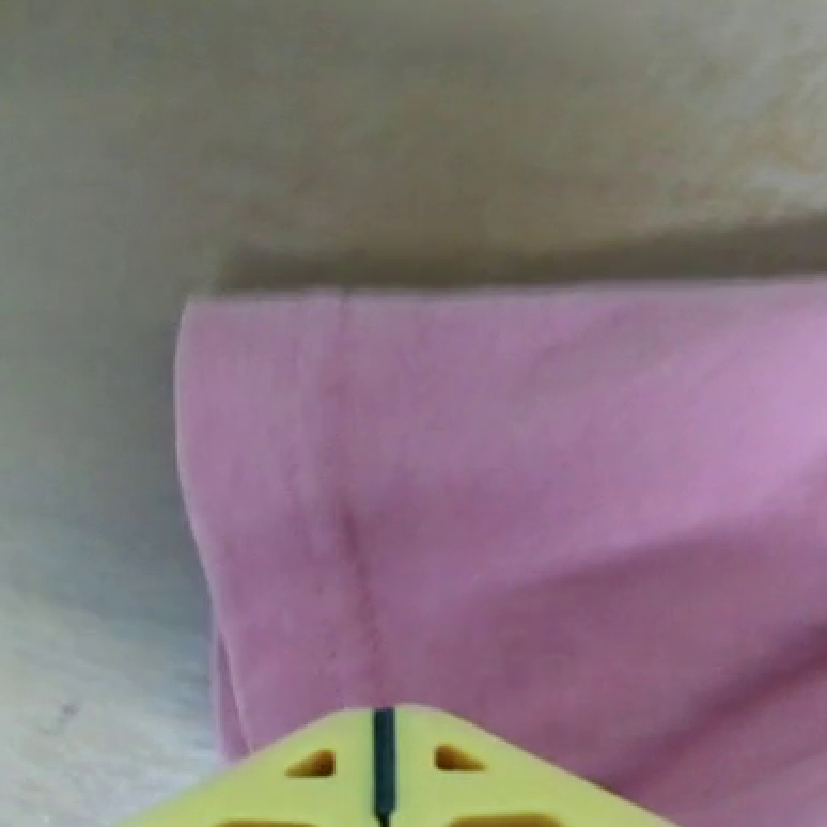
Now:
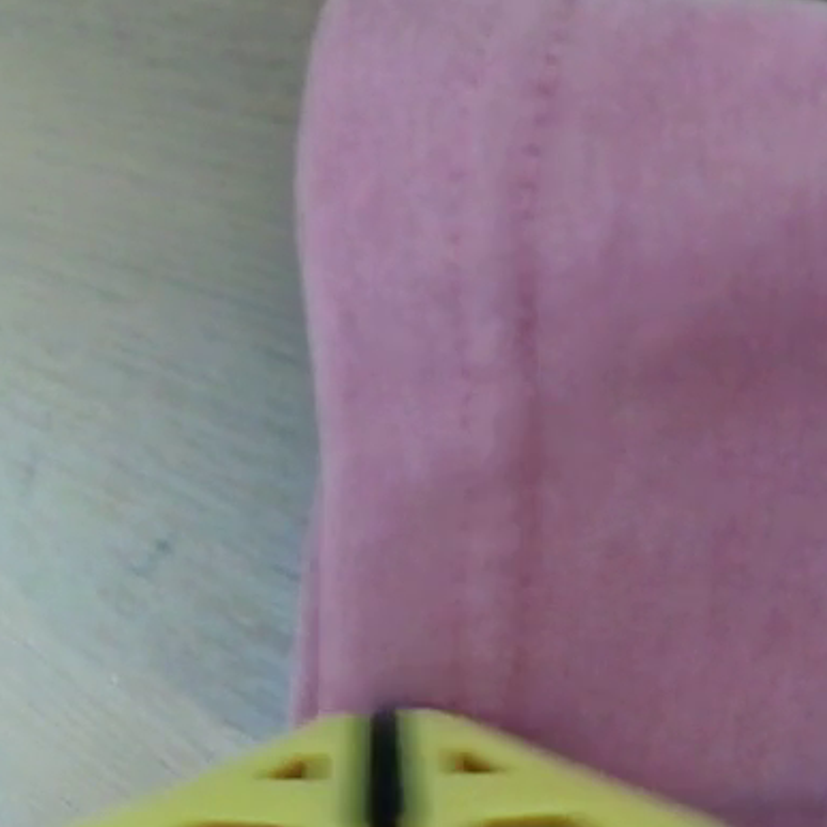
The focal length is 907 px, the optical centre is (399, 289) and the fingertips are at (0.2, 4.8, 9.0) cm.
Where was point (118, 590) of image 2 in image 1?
[36, 750]
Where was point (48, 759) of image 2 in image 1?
out of view
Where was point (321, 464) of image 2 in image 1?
[219, 639]
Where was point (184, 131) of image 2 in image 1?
[37, 402]
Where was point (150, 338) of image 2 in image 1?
[32, 558]
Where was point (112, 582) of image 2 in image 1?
[30, 744]
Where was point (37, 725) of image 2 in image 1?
out of view
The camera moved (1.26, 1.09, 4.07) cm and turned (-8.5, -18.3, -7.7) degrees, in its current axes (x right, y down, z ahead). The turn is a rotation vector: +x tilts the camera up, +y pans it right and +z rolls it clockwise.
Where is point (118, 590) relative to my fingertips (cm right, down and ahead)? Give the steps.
Match in image 1: (36, 750)
Lens distortion: too large to triangulate
Depth ≈ 11.2 cm
Right of the camera ≈ -3.8 cm
Down from the camera ≈ 4.0 cm
Offset = (right, down, depth) − fingertips = (-3.8, 4.0, 11.2) − (0.2, 4.8, 9.0) = (-4.0, -0.8, 2.2) cm
Between the fingers? no
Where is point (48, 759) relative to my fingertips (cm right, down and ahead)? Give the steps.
Match in image 1: out of view, so can't triangulate
Depth ≈ 12.2 cm
Right of the camera ≈ -5.7 cm
Down from the camera ≈ 7.6 cm
Offset = (right, down, depth) − fingertips = (-5.7, 7.6, 12.2) − (0.2, 4.8, 9.0) = (-5.9, 2.8, 3.2) cm
Between the fingers? no
